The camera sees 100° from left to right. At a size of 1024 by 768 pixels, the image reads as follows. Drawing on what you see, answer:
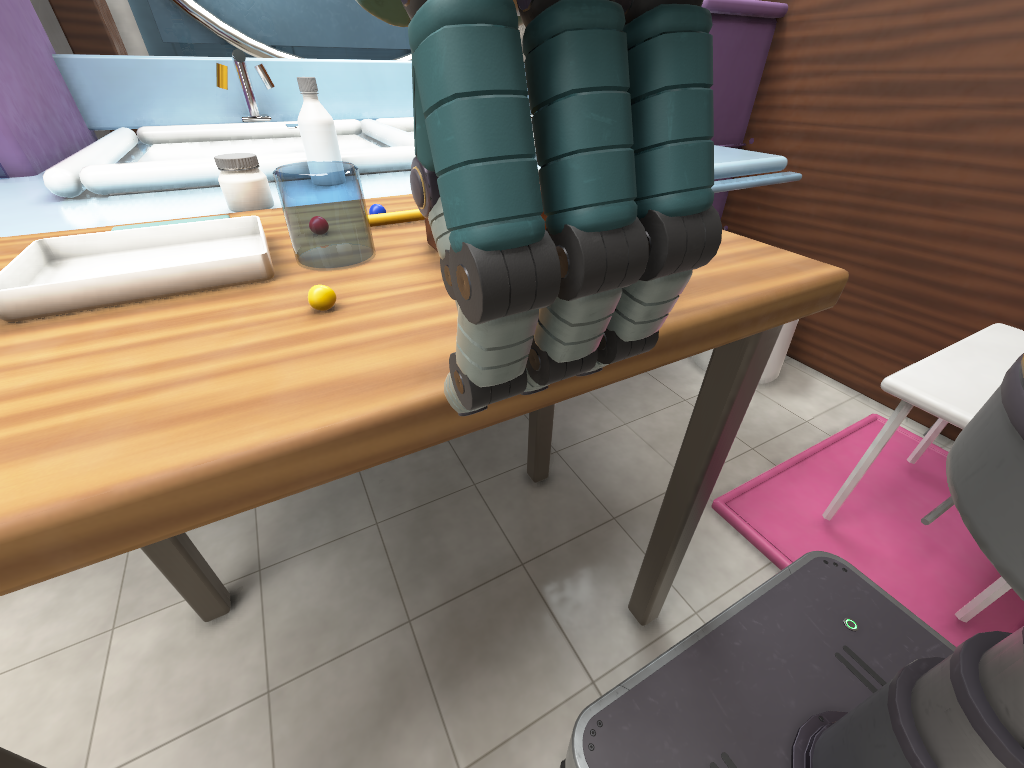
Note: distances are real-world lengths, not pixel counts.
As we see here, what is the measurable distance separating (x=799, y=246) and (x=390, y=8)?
2.042 meters

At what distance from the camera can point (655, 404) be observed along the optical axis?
1.651 metres

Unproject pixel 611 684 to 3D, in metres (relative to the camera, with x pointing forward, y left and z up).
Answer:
(0.896, -0.208, -0.627)

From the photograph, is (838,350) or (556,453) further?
(838,350)

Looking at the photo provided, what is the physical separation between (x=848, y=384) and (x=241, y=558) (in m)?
2.210

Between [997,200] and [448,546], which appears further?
[997,200]

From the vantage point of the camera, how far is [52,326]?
1.223ft

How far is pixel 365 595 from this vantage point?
3.421 feet

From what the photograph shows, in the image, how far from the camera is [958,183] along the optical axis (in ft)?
4.303

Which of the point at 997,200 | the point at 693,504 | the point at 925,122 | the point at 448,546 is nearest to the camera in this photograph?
the point at 693,504

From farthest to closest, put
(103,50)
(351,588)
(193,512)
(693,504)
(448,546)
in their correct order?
1. (103,50)
2. (448,546)
3. (351,588)
4. (693,504)
5. (193,512)

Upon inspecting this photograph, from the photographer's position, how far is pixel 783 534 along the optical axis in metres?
1.161

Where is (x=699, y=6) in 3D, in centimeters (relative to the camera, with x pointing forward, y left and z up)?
(13.9, -6.1, 12.3)

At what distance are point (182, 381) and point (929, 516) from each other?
4.547 feet

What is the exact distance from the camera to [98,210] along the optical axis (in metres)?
0.710

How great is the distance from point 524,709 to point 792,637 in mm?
519

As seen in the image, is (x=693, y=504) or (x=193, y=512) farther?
(x=693, y=504)

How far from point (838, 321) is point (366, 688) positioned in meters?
2.004

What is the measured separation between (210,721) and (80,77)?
5.790 ft

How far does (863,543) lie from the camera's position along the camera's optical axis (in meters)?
1.141

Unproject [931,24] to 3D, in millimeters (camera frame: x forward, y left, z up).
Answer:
(1270, -1242, 1064)

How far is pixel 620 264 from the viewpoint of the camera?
0.147 m

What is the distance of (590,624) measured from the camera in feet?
3.256
